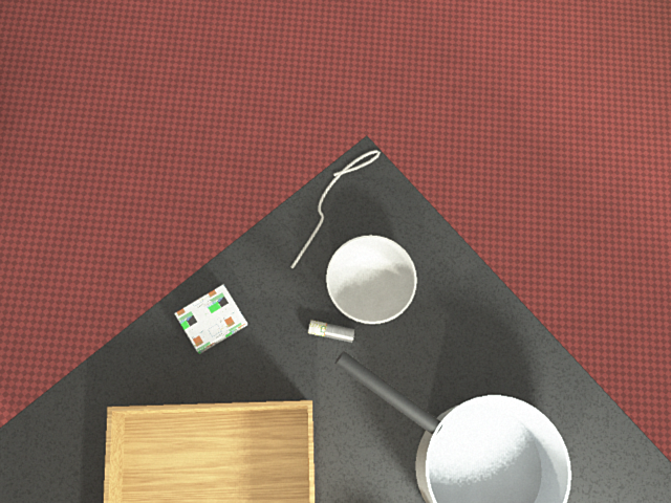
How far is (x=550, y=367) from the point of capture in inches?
47.05

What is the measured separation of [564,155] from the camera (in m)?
2.119

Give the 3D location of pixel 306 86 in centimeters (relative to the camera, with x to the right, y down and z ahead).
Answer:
(-8.1, -46.4, 213.6)

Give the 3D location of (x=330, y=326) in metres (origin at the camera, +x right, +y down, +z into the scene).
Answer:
(-0.007, 0.116, 1.176)

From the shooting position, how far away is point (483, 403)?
3.797 feet

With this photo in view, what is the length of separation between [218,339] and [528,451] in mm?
501

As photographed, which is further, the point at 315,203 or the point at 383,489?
the point at 315,203

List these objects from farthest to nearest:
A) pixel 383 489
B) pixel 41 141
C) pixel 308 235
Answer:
pixel 41 141, pixel 308 235, pixel 383 489

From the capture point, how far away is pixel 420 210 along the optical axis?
1.252m

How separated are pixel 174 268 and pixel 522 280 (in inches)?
36.16

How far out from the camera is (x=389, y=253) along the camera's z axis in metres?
1.205

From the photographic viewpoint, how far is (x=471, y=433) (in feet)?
3.805

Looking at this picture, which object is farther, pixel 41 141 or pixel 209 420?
pixel 41 141

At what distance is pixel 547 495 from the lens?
3.612 feet

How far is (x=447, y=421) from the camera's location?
3.814 feet

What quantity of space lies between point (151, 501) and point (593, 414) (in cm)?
68.3

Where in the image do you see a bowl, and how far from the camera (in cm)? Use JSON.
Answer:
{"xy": [371, 279], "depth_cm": 121.4}

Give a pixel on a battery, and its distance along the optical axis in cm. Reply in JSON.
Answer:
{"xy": [331, 331], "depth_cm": 117.3}

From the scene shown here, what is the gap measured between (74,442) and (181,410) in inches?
7.17

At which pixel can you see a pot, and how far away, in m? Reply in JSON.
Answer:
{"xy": [480, 447], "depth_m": 1.155}
